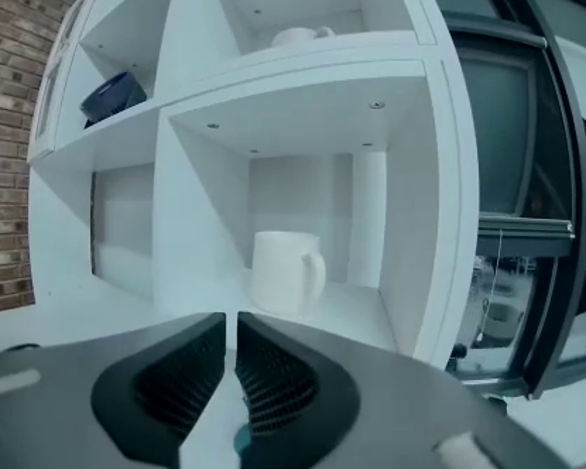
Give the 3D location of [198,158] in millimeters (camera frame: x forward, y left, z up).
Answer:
(258, 125, 103)

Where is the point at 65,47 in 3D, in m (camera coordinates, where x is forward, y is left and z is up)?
(0.238, 0.593, 0.529)

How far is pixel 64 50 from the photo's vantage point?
0.241m

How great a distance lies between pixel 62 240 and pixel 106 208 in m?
0.211

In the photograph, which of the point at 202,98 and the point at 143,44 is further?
the point at 143,44

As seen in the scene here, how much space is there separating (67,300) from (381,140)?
1.044 m

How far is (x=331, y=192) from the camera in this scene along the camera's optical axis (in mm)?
488

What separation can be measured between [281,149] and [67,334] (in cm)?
74.0

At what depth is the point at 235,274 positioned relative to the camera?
1.257 ft

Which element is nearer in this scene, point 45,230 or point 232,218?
point 232,218

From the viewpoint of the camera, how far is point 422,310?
16.2 cm

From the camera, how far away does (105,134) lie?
25.5 cm

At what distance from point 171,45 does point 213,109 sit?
0.130 metres

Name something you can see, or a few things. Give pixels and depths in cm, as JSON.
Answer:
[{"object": "cup", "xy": [287, 271], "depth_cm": 24.6}]

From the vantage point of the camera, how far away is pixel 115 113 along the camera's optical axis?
1.005 feet

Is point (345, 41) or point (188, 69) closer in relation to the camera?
point (345, 41)

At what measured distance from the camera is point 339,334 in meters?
0.223

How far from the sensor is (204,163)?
0.888 ft
